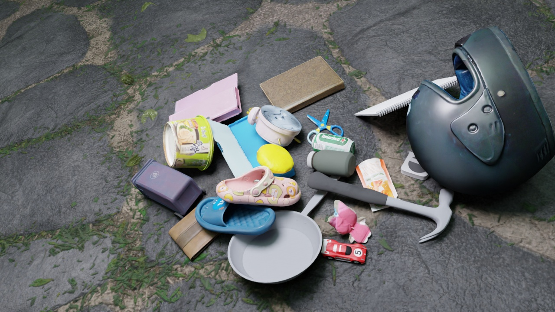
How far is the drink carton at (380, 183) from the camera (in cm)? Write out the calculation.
Opposite edges: (368, 159), (386, 208)
Physical size ≈ 12.0 cm
Size in pixels = √((386 − 368)² + (208 − 159)²) = 52 px
Focal length ≈ 400 px
Depth = focal length × physical size / size in pixels = 400 × 12.0 / 52 = 92.3 cm
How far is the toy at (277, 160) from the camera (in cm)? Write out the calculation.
Opposite edges: (256, 159), (292, 159)
Physical size ≈ 8.7 cm
Size in pixels = 292 − 256 = 36 px
Depth = focal length × physical size / size in pixels = 400 × 8.7 / 36 = 96.7 cm
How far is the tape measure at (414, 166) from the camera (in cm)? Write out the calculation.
Opposite edges: (408, 153), (426, 179)
Physical size ≈ 7.4 cm
Size in pixels = √((426 − 408)² + (179 − 153)²) = 32 px
Depth = focal length × physical size / size in pixels = 400 × 7.4 / 32 = 92.5 cm
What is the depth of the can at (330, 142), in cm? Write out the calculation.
Opposite edges: (312, 141), (354, 144)
Physical size ≈ 10.7 cm
Size in pixels = √((354 − 312)² + (144 − 141)²) = 42 px
Depth = focal length × physical size / size in pixels = 400 × 10.7 / 42 = 101.9 cm
